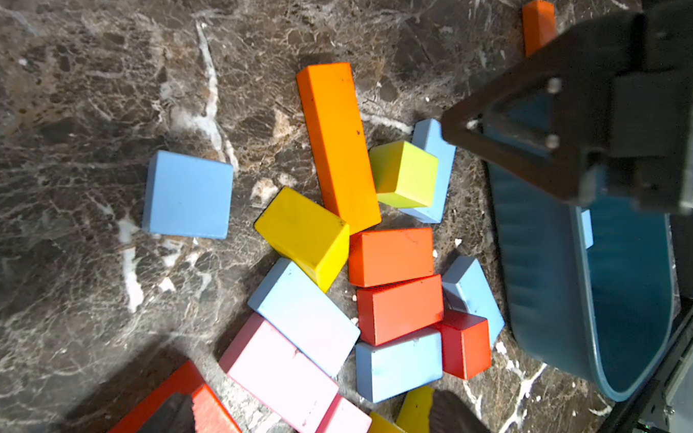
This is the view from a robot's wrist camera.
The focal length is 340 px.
Next: the spot at pixel (x=664, y=238) or the lone light-blue cube at pixel (x=188, y=195), which is closer to the camera? Reply in plain English. Answer: It looks like the lone light-blue cube at pixel (x=188, y=195) is nearer.
What's the range from the camera to the spot at pixel (x=449, y=11)? Reply in plain English. Answer: It's 27.2 cm away.
What's the distance from my viewpoint to the spot at pixel (x=680, y=189)? Reply in plain English. Answer: Estimated at 13.1 cm.
Straight-line distance, the lone light-blue cube at pixel (x=188, y=195) to the spot at pixel (x=134, y=133)? Reply in plain English. Answer: Straight line: 4.3 cm.
